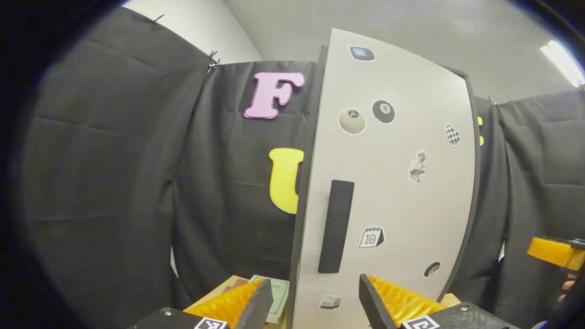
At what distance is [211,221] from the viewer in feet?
3.003

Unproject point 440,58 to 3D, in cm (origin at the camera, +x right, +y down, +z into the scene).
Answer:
(164.1, -148.4, 152.5)

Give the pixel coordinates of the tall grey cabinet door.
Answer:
(397,203)

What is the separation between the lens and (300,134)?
3.135 feet

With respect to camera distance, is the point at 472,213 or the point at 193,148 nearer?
the point at 472,213

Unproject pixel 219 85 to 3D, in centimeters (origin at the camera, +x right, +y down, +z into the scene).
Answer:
(-46.2, -55.9, 109.3)

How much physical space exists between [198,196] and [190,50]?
41.46 inches

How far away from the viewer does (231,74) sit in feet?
3.592

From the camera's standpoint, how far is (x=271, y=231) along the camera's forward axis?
86.3 centimetres

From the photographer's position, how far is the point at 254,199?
90.2 cm

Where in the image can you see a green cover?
(275, 293)

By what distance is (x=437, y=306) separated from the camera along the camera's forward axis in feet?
0.203

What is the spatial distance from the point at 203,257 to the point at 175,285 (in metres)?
0.354

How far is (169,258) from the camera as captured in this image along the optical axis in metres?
0.801

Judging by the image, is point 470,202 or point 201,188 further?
point 201,188

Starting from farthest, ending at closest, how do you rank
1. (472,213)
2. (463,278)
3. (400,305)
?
1. (463,278)
2. (472,213)
3. (400,305)

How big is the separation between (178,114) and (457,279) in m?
1.808

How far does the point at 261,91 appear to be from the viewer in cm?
103.7

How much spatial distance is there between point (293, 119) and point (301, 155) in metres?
0.223
